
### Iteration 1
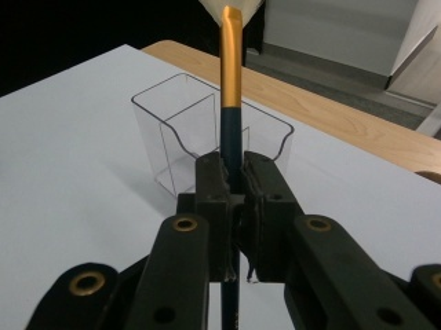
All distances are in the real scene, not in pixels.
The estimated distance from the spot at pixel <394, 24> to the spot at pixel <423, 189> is 4.7 ft.
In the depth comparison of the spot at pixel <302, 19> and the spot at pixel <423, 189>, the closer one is the spot at pixel <423, 189>.
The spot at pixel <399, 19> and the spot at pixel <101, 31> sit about 4.2 ft from each other.
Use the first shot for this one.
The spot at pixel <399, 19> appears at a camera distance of 4.6 ft.

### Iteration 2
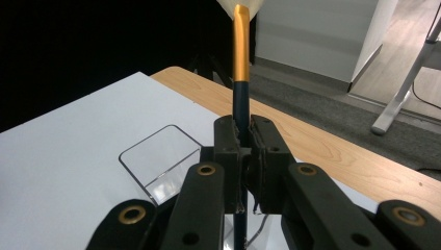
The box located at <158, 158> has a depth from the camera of 0.8 ft.
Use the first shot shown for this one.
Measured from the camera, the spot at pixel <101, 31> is 3.3 ft away.
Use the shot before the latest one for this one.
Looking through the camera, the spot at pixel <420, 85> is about 5.3 ft away.
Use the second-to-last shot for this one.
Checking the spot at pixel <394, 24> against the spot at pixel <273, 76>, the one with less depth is the spot at pixel <394, 24>.
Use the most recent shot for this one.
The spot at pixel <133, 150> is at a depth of 0.7 ft.
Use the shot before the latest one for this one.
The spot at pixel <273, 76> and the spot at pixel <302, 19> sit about 1.1 ft from each other.
